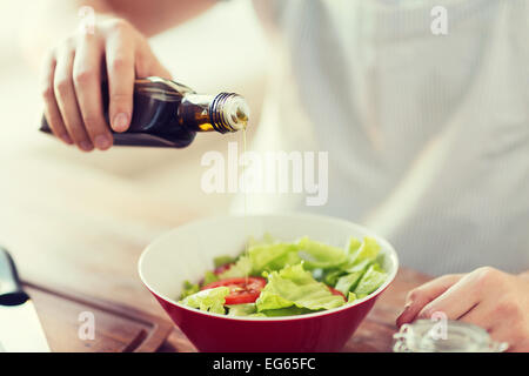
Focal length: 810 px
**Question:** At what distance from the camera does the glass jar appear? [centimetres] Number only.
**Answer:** 54.9

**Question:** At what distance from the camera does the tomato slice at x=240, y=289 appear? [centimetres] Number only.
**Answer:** 69.3

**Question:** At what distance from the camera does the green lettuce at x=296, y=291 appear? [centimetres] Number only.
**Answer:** 67.5

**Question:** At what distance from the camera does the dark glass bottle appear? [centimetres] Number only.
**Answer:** 71.8

